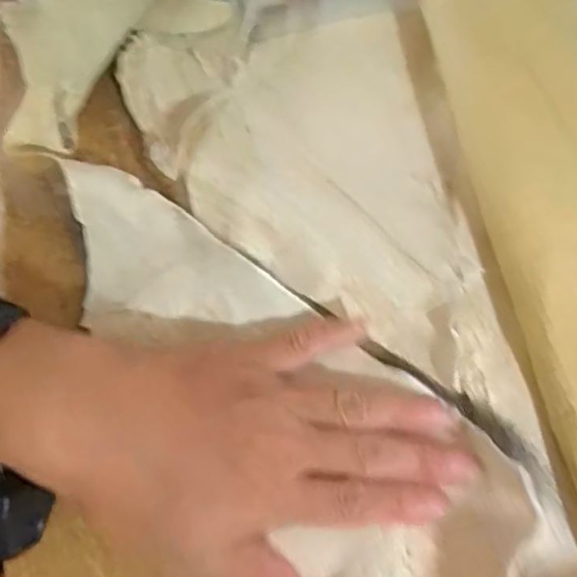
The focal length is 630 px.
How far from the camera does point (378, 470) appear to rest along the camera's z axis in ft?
0.867

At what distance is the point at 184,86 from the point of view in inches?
13.02

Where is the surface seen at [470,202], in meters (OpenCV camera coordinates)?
(0.089, -0.044, 0.298)

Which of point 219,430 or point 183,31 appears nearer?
point 219,430

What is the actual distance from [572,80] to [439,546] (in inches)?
9.07

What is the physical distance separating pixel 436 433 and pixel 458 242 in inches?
3.43

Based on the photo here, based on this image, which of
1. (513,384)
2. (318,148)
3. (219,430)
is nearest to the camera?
(219,430)

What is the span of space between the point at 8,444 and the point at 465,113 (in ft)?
0.820

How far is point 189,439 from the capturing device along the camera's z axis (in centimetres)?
23.5

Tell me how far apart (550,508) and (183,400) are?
14.9 cm

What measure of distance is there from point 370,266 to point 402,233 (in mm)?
23

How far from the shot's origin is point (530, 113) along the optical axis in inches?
12.05

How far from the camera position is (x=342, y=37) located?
332mm

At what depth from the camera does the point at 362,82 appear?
32.7 cm

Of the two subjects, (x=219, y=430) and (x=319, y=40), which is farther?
(x=319, y=40)

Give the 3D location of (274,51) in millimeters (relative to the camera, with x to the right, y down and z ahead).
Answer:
(-8, -134, 334)

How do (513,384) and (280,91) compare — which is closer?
(513,384)

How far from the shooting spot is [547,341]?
26.6 cm

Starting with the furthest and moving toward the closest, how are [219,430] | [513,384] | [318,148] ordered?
[318,148] → [513,384] → [219,430]

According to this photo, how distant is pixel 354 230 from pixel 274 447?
113mm

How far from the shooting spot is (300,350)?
0.275 m

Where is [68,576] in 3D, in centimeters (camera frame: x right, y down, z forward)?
(-8.6, 11.1, 27.6)

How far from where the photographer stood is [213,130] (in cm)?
31.8
